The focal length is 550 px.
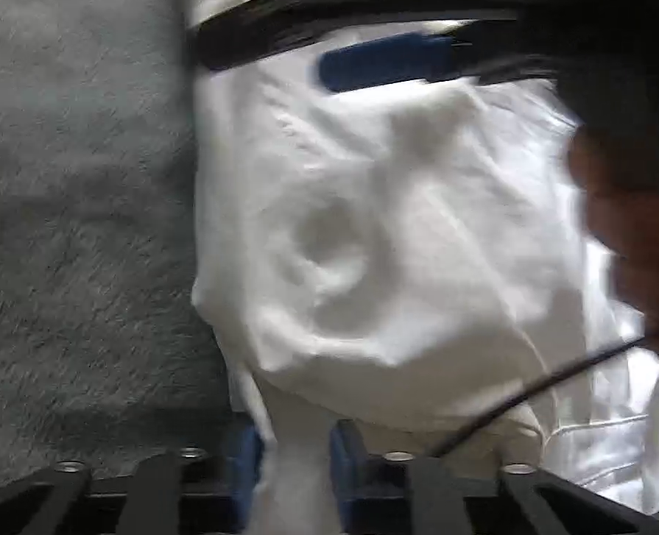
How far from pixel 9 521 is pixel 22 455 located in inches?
2.52

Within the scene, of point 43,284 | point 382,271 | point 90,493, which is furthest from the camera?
point 382,271

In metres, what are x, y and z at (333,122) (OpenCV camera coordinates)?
(0.002, -0.057, 0.211)

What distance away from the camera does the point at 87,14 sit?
0.634ft

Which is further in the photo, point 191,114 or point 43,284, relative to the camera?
point 191,114

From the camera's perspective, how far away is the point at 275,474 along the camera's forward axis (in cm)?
15.7

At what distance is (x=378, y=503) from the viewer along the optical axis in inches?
3.69

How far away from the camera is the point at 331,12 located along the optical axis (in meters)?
0.130

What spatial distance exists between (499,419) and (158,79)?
0.185 m

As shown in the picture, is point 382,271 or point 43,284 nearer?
point 43,284

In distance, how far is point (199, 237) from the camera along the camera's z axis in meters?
0.177

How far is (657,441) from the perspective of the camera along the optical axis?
1.081 feet

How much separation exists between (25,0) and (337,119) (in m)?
0.137

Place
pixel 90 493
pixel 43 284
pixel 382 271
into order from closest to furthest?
1. pixel 90 493
2. pixel 43 284
3. pixel 382 271

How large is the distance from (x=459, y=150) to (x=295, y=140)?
9.7cm

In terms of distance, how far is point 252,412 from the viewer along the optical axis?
0.158 meters

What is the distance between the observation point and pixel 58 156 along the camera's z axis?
16.5cm

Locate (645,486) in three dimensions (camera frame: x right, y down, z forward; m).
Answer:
(0.222, 0.146, 0.314)

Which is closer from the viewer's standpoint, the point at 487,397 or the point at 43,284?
the point at 43,284

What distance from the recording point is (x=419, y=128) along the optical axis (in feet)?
0.798

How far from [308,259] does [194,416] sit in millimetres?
62

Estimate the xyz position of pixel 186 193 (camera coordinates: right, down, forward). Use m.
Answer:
(-0.051, -0.027, 0.191)

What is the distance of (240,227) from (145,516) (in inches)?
4.34
